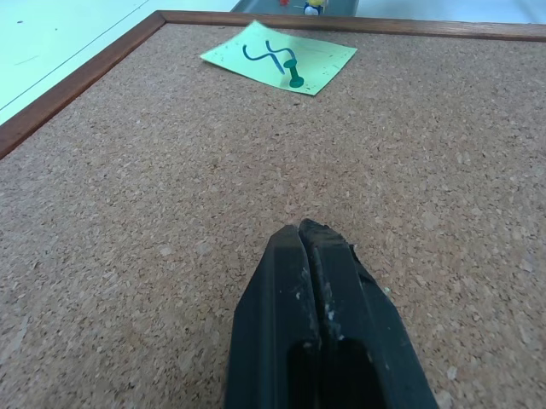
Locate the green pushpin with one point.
column 295, row 79
